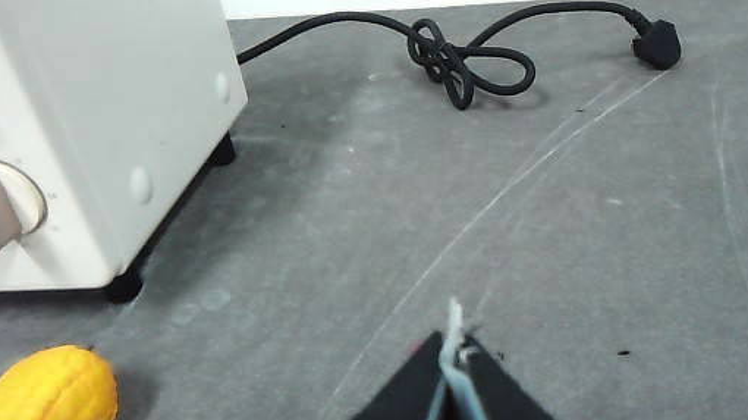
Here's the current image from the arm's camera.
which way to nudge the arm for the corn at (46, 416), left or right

Left.

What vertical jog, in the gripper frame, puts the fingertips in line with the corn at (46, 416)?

7.8 cm down.

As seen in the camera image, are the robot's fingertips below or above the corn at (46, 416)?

Above.

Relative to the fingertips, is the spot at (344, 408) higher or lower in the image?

Lower.

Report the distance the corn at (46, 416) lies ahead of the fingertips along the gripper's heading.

8.0 cm.

